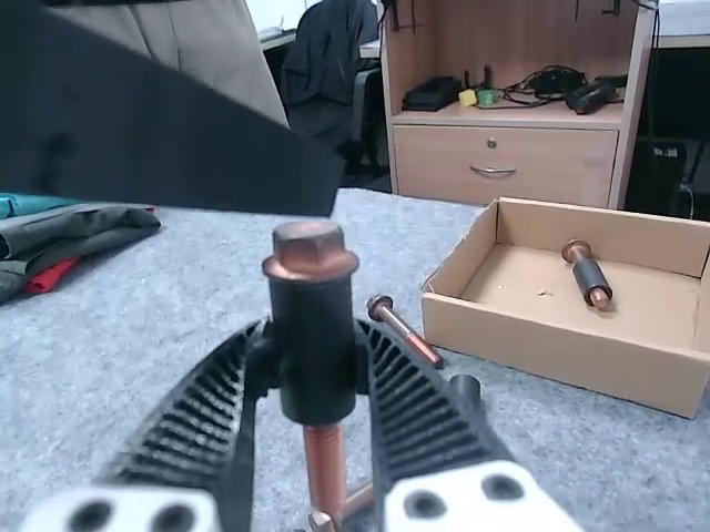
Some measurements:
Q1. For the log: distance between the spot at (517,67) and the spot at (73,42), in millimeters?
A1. The distance separating the spot at (517,67) and the spot at (73,42) is roughly 1301 mm.

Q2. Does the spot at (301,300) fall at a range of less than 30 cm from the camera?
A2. Yes.

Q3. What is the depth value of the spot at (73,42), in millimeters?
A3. The camera is separated from the spot at (73,42) by 74 mm.

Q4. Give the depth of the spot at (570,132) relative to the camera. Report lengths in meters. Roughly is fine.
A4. From where the picture was taken, the spot at (570,132) is about 1.02 m away.

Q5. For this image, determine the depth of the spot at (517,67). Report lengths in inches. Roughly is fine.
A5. The camera is separated from the spot at (517,67) by 48 in.

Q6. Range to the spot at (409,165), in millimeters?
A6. The camera sees the spot at (409,165) at a depth of 1227 mm.

